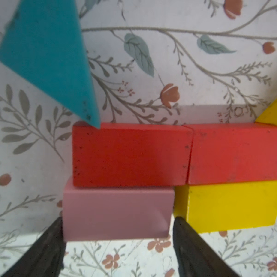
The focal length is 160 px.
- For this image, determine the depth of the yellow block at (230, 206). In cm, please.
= 9.4
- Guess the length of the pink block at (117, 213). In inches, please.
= 2.3
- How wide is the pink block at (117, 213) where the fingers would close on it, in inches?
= 1.1
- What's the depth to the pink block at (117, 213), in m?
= 0.082
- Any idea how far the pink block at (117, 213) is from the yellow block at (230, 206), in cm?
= 6.9
